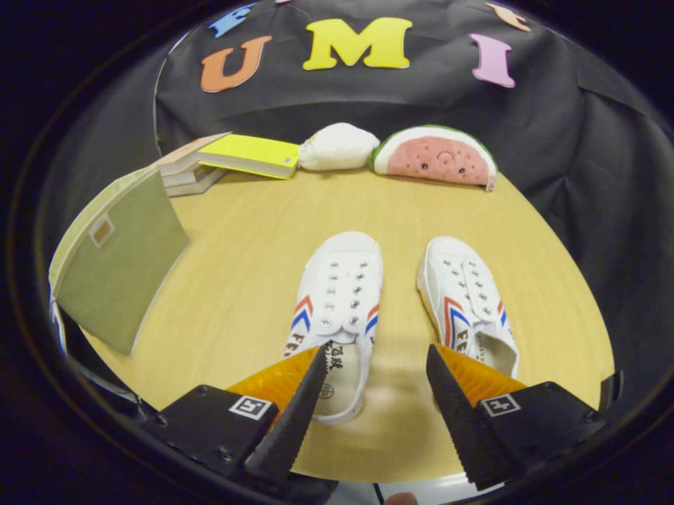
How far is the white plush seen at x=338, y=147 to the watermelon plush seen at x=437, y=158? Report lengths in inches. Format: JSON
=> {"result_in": 8.6}
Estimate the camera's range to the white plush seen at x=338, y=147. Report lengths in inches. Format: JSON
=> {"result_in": 17.7}
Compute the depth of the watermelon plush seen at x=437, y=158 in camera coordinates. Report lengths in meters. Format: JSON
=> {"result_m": 0.418}
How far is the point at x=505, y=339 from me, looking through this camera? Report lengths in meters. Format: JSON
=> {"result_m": 0.139}
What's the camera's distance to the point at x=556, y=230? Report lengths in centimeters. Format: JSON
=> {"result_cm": 58.8}
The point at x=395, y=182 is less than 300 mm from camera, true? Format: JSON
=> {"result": false}
